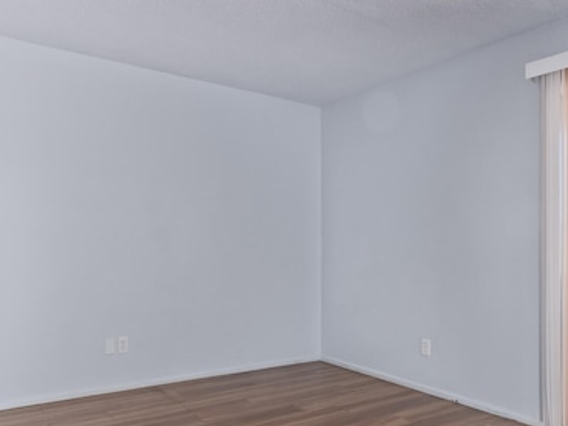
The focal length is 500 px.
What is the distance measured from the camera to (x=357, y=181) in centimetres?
474

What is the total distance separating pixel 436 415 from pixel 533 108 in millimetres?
2154

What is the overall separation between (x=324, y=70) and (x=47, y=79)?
213 centimetres

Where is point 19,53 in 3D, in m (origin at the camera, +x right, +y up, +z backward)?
(-1.88, 1.13, -3.66)

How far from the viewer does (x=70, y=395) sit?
3.70m

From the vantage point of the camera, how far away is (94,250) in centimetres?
388

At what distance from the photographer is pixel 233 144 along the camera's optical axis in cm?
465

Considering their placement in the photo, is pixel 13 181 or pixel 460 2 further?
pixel 13 181

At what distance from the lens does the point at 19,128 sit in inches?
143

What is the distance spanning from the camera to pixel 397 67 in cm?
409

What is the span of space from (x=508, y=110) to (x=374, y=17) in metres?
1.12

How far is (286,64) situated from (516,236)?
2.17 meters

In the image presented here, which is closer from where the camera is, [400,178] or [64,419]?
[64,419]

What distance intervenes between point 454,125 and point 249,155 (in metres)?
1.87

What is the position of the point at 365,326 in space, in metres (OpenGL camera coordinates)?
(0.76, -1.06, -4.56)

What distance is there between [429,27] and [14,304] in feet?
11.3

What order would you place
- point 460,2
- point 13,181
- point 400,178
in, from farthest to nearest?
point 400,178
point 13,181
point 460,2

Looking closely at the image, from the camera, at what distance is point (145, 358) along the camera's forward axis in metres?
4.06

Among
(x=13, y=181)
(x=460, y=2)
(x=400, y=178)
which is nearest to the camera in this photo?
(x=460, y=2)

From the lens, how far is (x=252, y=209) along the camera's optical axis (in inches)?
186

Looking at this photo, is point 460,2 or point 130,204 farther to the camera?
point 130,204

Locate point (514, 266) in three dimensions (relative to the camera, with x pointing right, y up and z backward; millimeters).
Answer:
(1563, -365, -3332)

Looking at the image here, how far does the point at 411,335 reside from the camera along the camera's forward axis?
4.07 m
